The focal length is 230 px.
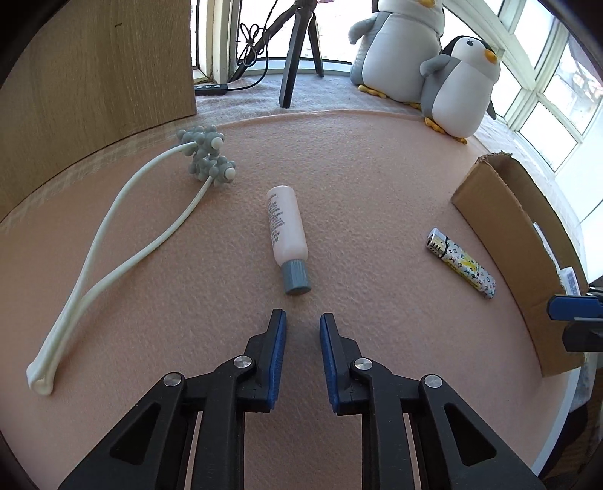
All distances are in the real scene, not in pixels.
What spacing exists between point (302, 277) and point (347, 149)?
16.1cm

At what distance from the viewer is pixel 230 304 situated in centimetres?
12.7

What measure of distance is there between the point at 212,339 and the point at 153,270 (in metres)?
0.061

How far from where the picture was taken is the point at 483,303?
0.156m

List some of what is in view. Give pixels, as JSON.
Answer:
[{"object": "tripod", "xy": [298, 49]}, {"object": "wooden panel", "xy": [98, 75]}]

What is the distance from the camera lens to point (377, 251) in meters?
0.161

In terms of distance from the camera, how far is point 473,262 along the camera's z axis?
0.162 metres

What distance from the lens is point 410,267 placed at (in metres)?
0.160

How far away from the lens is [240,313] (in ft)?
0.413

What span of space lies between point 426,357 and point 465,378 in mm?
44

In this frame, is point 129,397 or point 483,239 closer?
point 129,397

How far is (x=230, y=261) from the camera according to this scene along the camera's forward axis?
140 millimetres

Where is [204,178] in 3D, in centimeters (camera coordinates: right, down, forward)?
(-7.5, -6.0, 15.8)

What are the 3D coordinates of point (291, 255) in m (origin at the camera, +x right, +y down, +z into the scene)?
(-0.007, -0.001, 0.130)

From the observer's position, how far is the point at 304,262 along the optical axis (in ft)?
0.435

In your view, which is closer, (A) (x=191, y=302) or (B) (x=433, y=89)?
(A) (x=191, y=302)

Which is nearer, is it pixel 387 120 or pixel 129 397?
pixel 129 397

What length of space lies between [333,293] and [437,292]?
0.084m
